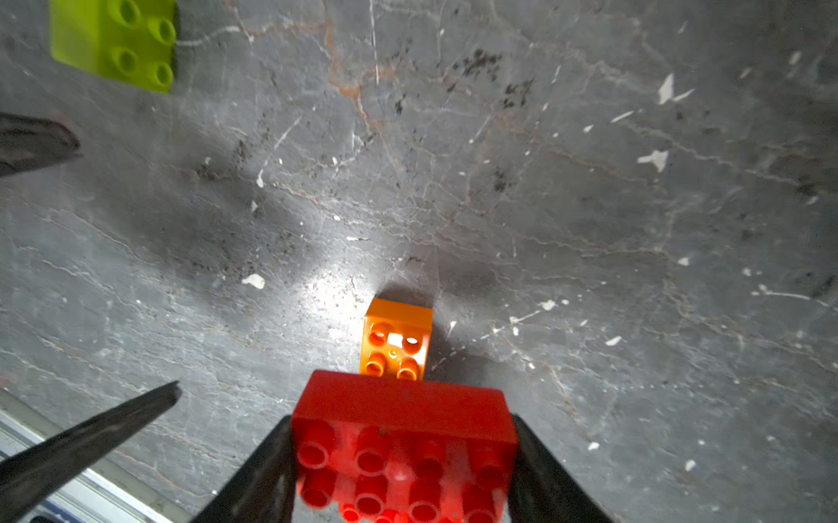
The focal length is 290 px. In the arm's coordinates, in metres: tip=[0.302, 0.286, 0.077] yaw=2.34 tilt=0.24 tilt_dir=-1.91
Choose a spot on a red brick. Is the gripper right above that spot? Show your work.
Red brick: at (403, 402)
Spot straight below the gripper: (406, 429)
Error right in the image ~ -0.001 m
Error up in the image ~ 0.012 m
Image right, in the arm's axes = (cos(yaw), sin(yaw)) = (cos(2.34), sin(2.34)) = (-0.696, 0.718)
Image up, in the arm's axes = (-sin(yaw), cos(yaw)) = (-0.718, -0.696)
Move = error right * image right + error up * image up = -0.001 * (-0.696, 0.718) + 0.012 * (-0.718, -0.696) = (-0.008, -0.009) m
New position = tip + move = (0.302, 0.286) + (-0.008, -0.009) = (0.294, 0.277) m
Length of the move = sqrt((-0.008)**2 + (-0.009)**2) = 0.012 m
Lined up (within 0.02 m)? 0.012 < 0.02, so yes
